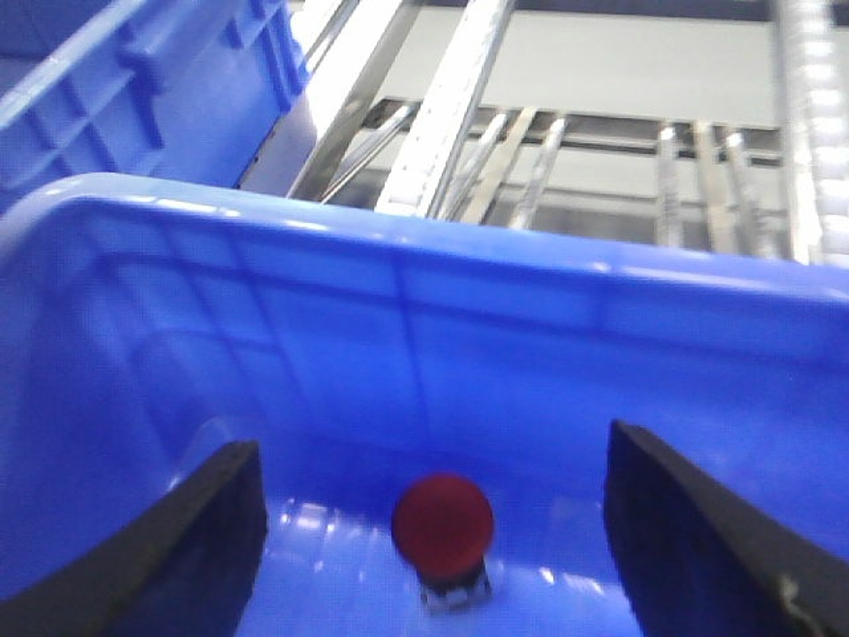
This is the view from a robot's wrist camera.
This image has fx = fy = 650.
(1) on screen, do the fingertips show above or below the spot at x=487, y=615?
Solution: above
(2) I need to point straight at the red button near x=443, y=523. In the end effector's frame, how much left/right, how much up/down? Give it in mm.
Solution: 6mm right; 87mm down
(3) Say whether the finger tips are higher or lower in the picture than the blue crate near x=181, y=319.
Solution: lower
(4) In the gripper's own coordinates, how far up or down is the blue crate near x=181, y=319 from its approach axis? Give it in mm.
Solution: 36mm down
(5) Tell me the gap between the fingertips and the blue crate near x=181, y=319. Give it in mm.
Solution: 206mm
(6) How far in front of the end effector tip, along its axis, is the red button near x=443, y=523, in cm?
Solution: 9.6cm
